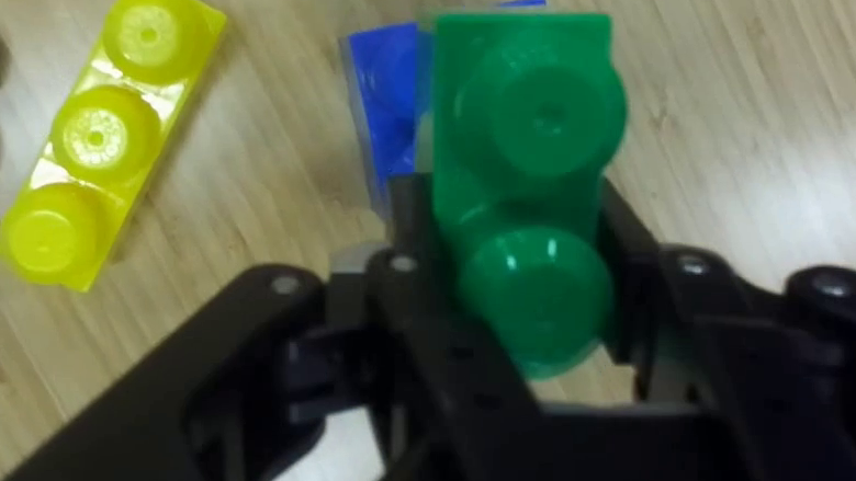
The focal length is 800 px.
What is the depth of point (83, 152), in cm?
22.0
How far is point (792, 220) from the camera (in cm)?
30.6
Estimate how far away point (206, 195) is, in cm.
28.0
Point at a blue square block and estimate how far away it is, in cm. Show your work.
Pixel: (382, 49)
Edges: (380, 27), (380, 212)
Size in the image = 212 - 27 = 185 px
Physical size ≈ 5.8 cm
Depth = focal length * physical size / size in the image = 800 * 5.8 / 185 = 25.1 cm
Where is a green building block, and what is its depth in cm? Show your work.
Pixel: (528, 102)
Edges: (431, 195), (598, 195)
Size in the image = 598 - 431 = 167 px
Physical size ≈ 2.9 cm
Depth = focal length * physical size / size in the image = 800 * 2.9 / 167 = 13.9 cm
